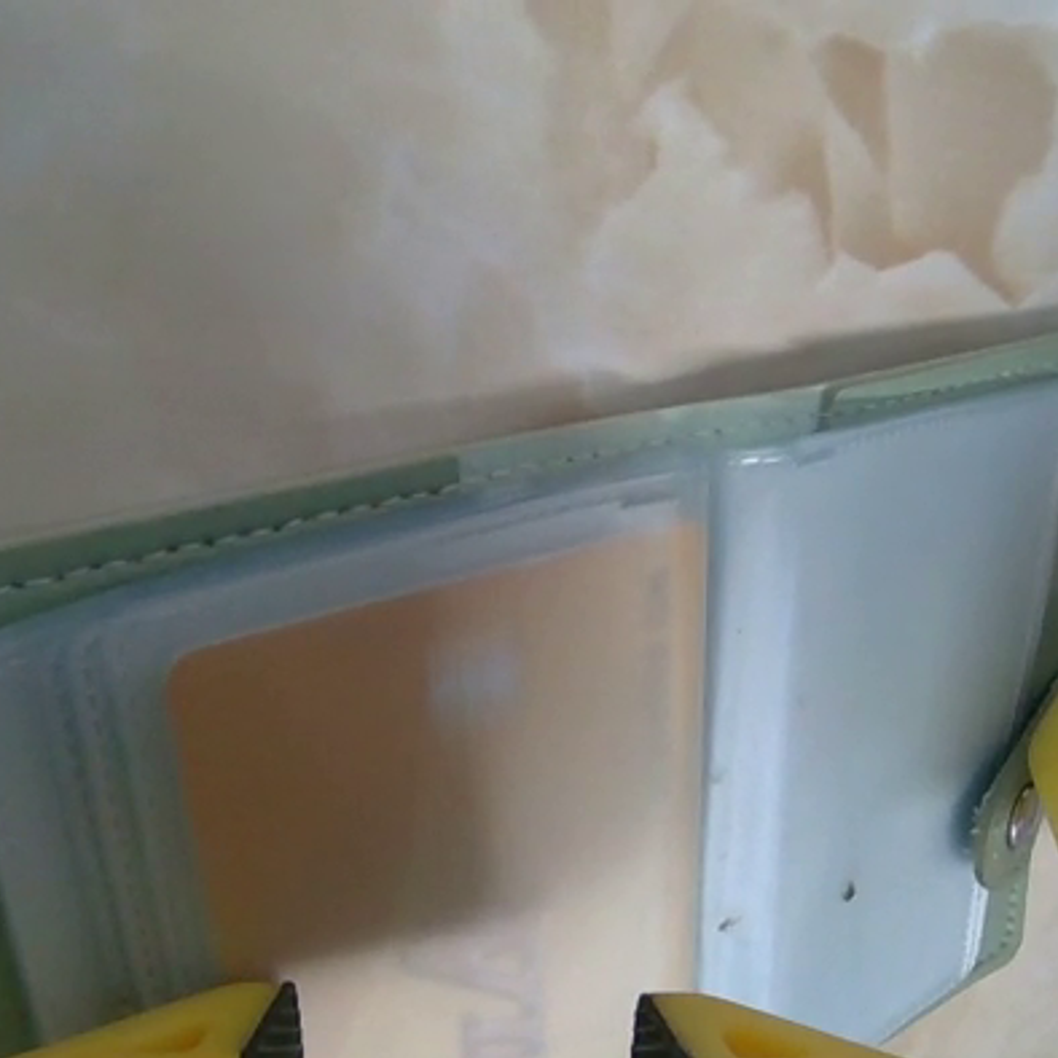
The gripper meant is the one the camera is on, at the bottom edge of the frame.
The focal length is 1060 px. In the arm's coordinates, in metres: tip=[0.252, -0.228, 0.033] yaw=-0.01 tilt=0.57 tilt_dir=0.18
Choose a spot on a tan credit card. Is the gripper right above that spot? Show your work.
Tan credit card: pixel (422, 723)
Spot straight below the gripper: (380, 942)
Gap right in the image ~ 0.005 m
Gap up in the image ~ 0.023 m
Image right, in the arm's axes = (cos(yaw), sin(yaw)) = (cos(-0.01), sin(-0.01)) = (1.000, -0.010)
Image up, in the arm's axes = (-sin(yaw), cos(yaw)) = (0.010, 1.000)
Move = gap right * image right + gap up * image up = 0.005 * (1.000, -0.010) + 0.023 * (0.010, 1.000) = (0.005, 0.023) m
Target = tip + move = (0.252, -0.228) + (0.005, 0.023) = (0.257, -0.205) m
Distance to move = sqrt(0.005**2 + 0.023**2) = 0.024 m
Lined up (within 0.02 m)? 0.024 >= 0.02, so no
